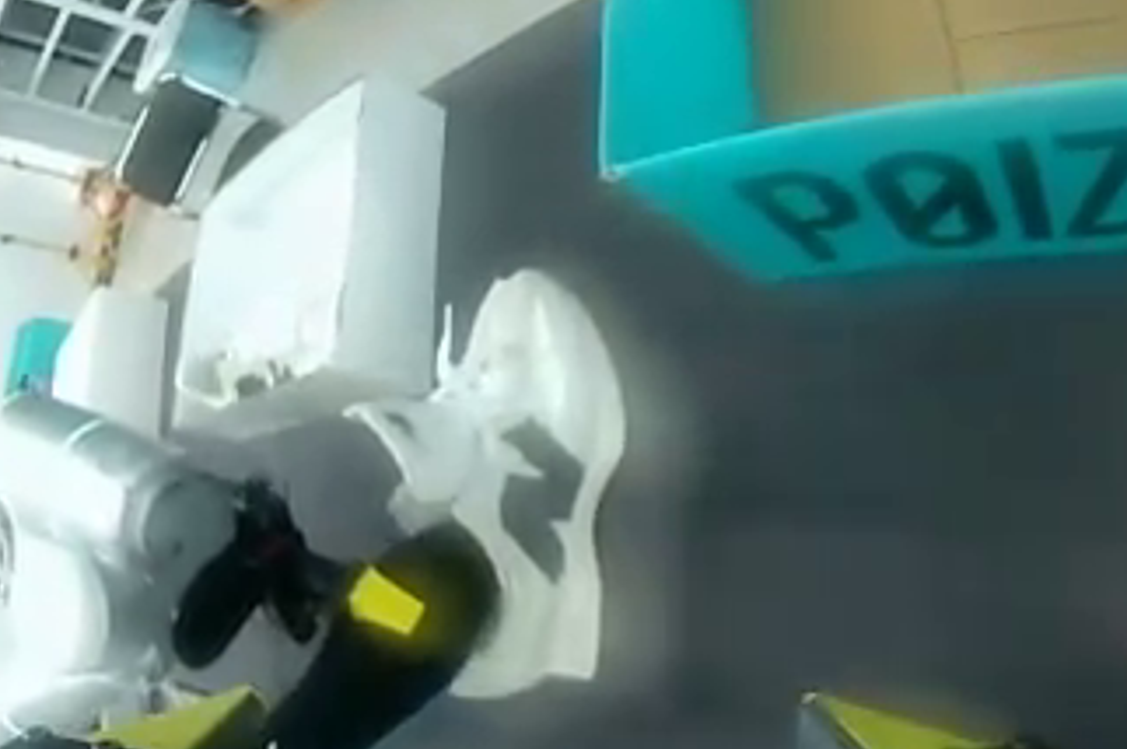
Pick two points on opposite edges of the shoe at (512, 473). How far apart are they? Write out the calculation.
Actual span ≈ 23.7 cm
Endpoints: (465, 344), (587, 676)
Span in pixels = √((587 − 465)² + (676 − 344)²) = 354 px
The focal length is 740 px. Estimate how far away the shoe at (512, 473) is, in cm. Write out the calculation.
Distance from the camera = focal length × actual span / span in pixels = 740 × 23.7 / 354 = 49.5 cm
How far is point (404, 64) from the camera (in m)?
2.182
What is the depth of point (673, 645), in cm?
44.1
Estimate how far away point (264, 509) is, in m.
0.410
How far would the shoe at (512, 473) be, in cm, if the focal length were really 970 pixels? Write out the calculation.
Distance from the camera = focal length × actual span / span in pixels = 970 × 23.7 / 354 = 64.9 cm
